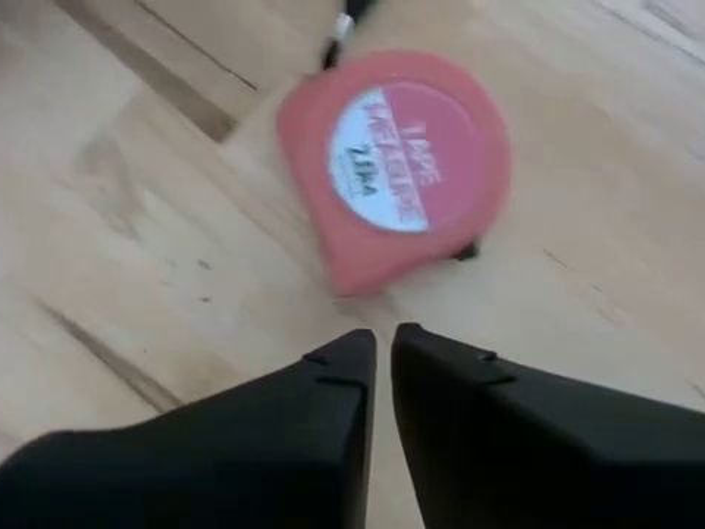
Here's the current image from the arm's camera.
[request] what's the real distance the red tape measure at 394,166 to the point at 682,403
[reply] Estimated: 4.5 inches.
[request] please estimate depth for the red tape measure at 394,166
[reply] Around 4.8 inches.
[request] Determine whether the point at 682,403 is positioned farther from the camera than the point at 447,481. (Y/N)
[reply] Y
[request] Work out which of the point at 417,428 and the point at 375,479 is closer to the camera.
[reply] The nearer one is the point at 417,428.
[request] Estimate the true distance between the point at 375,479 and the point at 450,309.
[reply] 2.1 inches
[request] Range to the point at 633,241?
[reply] The camera is 5.9 inches from the point at 633,241.
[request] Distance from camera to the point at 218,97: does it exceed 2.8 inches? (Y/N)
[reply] Y
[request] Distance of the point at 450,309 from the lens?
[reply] It's about 5.7 inches away.
